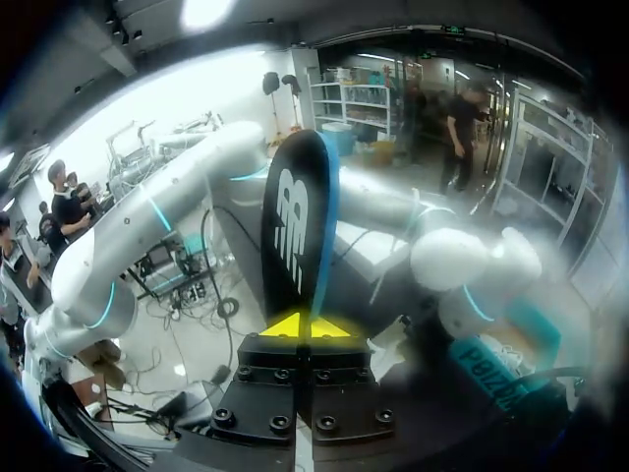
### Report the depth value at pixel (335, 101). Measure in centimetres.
372.6 cm

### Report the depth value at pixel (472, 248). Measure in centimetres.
21.7 cm

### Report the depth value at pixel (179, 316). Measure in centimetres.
154.1 cm

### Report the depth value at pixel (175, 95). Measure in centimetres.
257.9 cm

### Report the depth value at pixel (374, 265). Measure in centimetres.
67.6 cm

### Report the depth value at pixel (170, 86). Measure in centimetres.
240.2 cm

